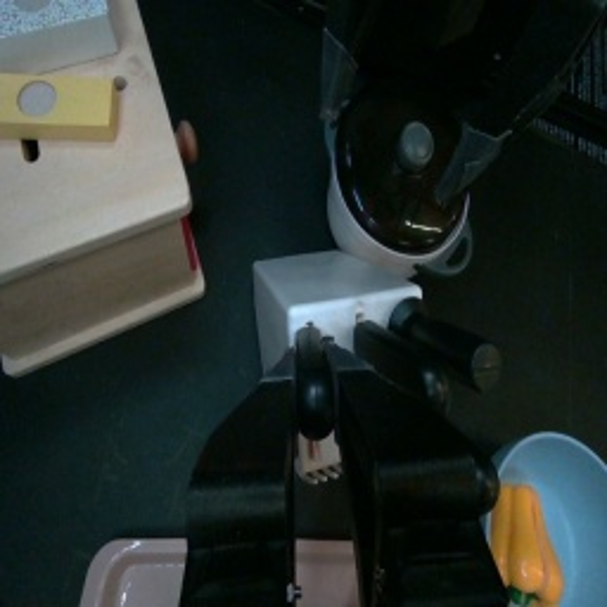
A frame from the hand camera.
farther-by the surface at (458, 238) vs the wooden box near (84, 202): 139 mm.
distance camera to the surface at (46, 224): 196 mm.
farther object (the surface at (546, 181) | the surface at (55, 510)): The surface at (546, 181).
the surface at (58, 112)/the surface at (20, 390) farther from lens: The surface at (20, 390).
